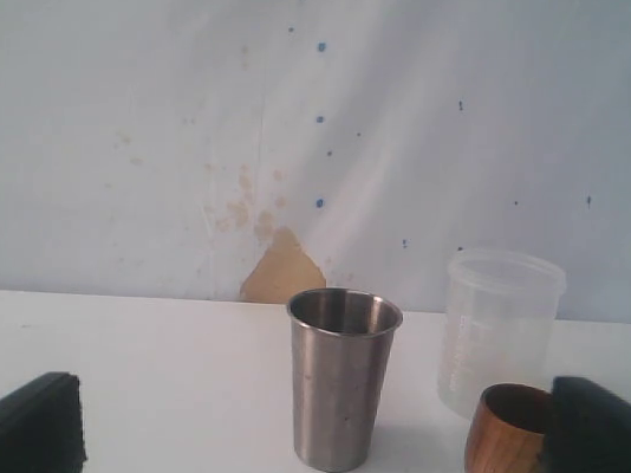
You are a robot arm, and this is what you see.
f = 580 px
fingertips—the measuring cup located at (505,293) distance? My estimate: 40.5 centimeters.
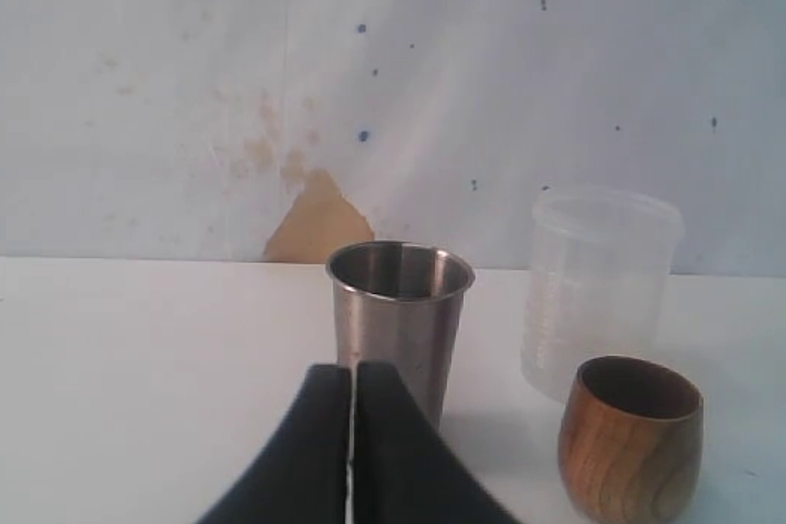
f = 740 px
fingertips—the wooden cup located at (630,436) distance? My estimate: 31.3 centimeters.
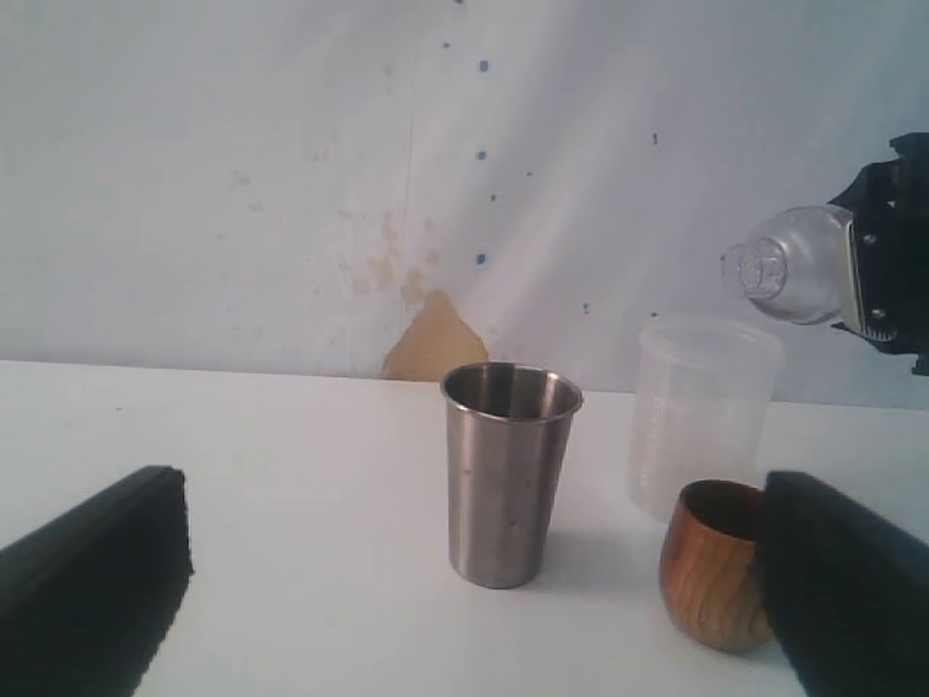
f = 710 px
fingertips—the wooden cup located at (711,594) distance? My estimate: 32.6 centimeters.
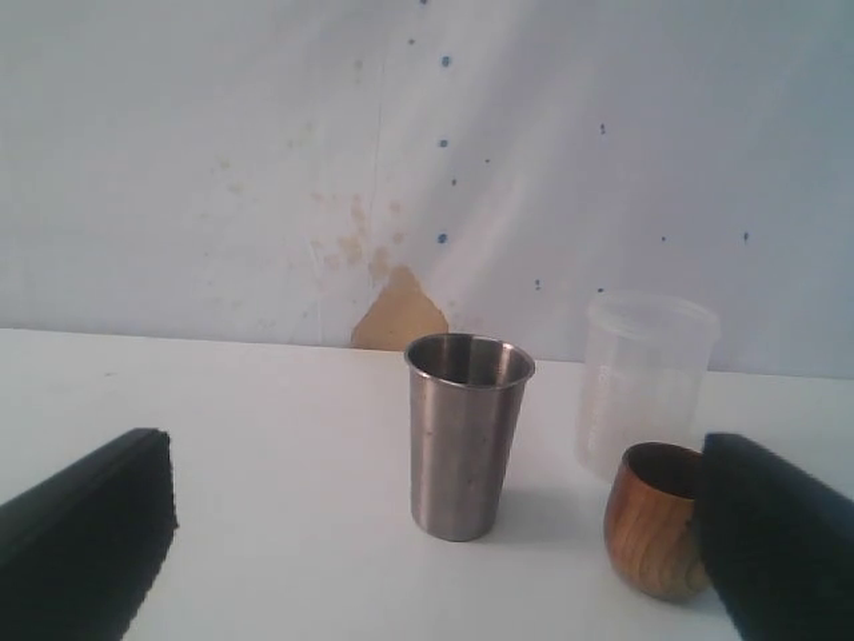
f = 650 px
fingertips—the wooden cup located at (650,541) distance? My estimate: 32.5 centimeters.
